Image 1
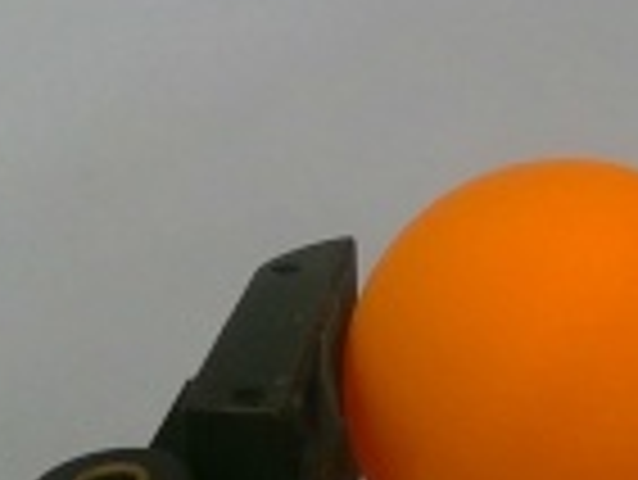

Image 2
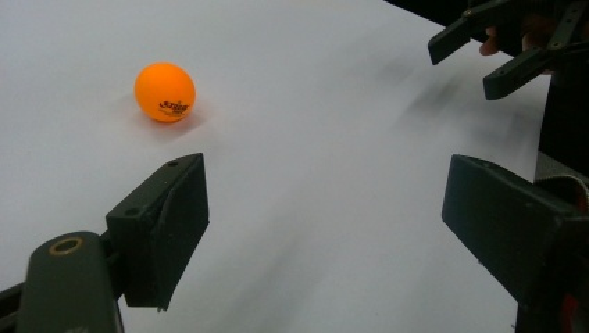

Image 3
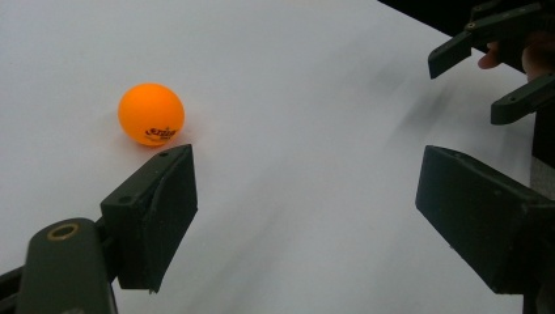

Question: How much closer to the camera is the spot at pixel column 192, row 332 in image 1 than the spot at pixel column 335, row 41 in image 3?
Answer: 4.1 inches.

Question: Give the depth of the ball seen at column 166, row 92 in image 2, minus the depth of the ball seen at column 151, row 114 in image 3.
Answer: 1.0 inches.

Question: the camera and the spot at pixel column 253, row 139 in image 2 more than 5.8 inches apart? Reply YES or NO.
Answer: YES.

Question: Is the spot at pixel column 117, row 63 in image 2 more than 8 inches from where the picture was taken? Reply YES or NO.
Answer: YES.

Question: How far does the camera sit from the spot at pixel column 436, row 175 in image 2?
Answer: 9.5 inches.

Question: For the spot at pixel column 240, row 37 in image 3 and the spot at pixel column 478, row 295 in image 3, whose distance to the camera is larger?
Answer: The spot at pixel column 240, row 37 in image 3.

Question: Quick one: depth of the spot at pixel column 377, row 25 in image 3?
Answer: 15.3 inches.

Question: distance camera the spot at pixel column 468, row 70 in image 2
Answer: 14.7 inches.

